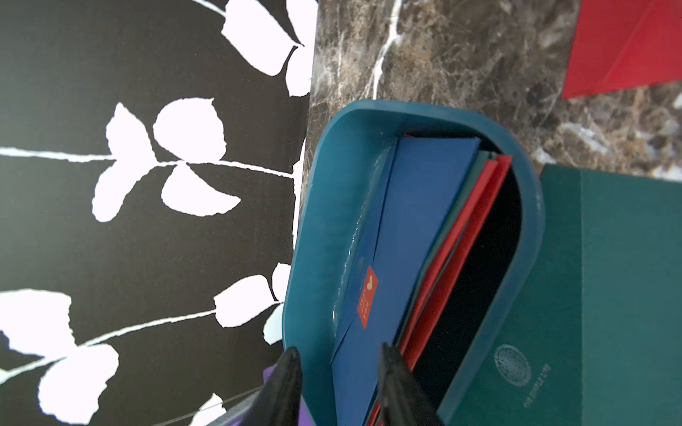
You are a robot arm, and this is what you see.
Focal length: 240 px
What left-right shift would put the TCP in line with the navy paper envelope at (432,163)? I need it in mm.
Right by 51 mm
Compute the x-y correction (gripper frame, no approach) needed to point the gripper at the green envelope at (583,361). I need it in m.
Right by 0.127 m, down by 0.029 m
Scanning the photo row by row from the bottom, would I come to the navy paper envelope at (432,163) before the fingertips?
No
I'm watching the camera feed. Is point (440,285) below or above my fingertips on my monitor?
Above
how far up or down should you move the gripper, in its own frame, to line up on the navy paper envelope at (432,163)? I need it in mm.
Up by 54 mm
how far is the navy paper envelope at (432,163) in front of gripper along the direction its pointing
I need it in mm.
69 mm
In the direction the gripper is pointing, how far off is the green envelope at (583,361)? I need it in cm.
1.8 cm
